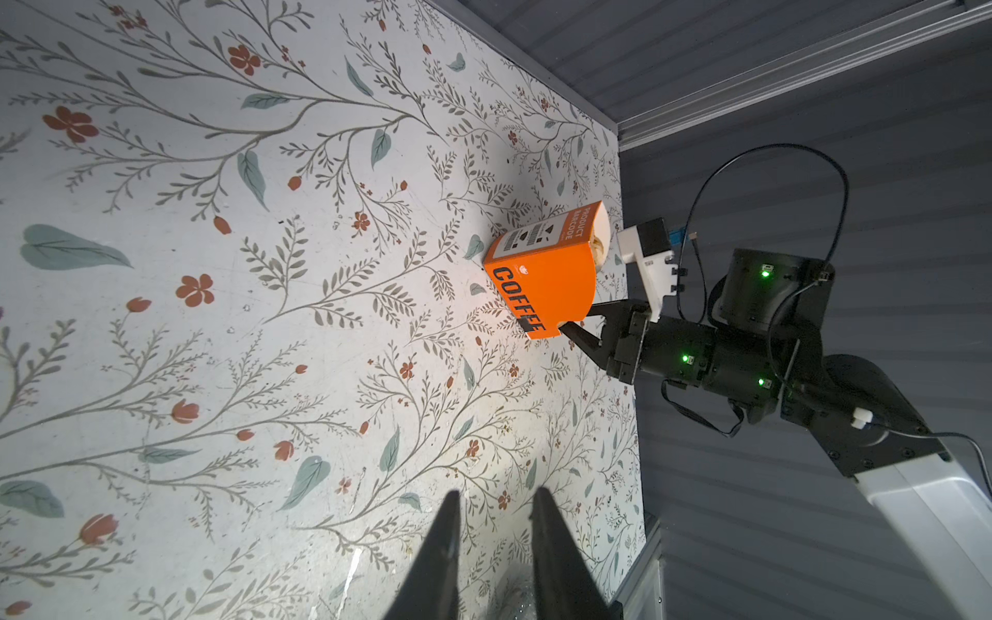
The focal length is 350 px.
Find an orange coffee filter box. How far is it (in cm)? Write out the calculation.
Location: (542, 263)
Opposite edges: (500, 294), (605, 259)
Apparent size = sqrt((605 - 500)^2 + (294 - 259)^2) = 111 px
Actual size ≈ 10.8 cm
Distance from the camera = focal length * actual size / apparent size = 350 * 10.8 / 111 = 34.1 cm
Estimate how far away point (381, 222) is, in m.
0.272
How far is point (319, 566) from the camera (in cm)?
22.9
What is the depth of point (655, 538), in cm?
69.3
